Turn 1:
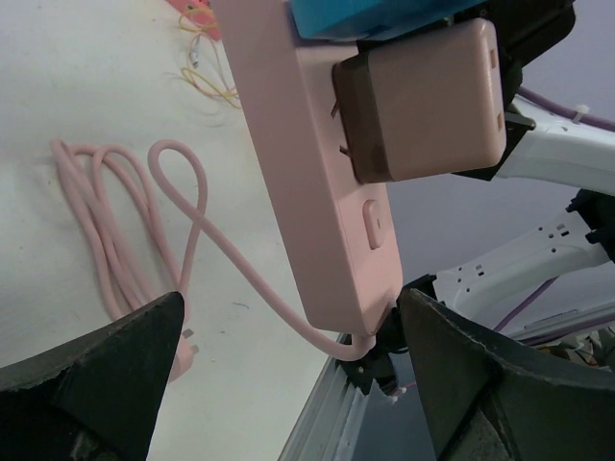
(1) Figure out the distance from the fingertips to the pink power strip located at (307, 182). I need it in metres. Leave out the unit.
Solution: 0.050
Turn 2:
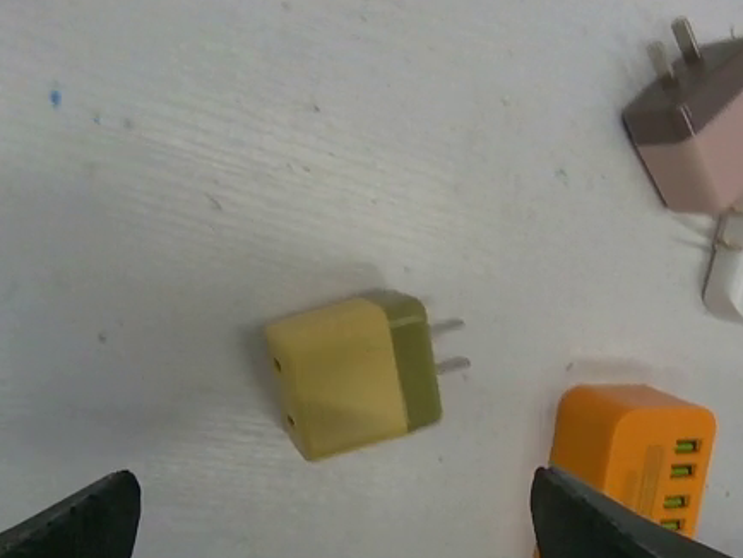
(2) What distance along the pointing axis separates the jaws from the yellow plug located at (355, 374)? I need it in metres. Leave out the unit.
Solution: 0.044
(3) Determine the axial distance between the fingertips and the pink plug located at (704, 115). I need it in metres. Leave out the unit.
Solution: 0.123
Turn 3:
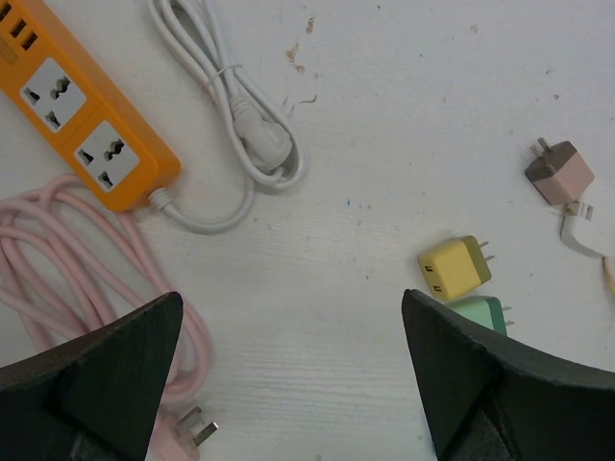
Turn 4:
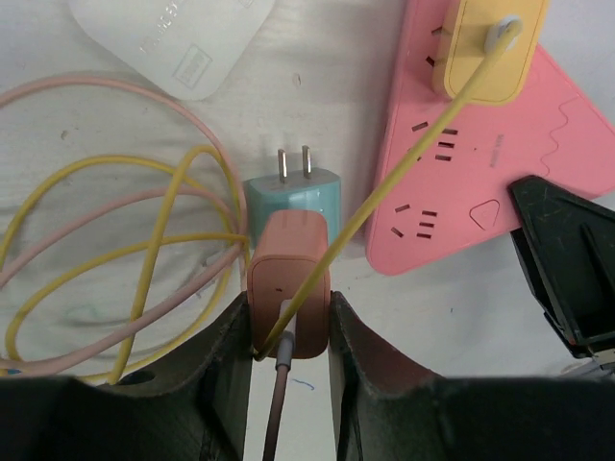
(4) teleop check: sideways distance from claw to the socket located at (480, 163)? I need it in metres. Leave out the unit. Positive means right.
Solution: 0.090
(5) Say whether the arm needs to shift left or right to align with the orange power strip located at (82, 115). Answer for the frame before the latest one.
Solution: left
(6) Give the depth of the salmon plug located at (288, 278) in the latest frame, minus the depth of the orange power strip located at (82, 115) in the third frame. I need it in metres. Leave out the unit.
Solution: -0.109
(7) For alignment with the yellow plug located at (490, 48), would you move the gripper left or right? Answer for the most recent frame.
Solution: right
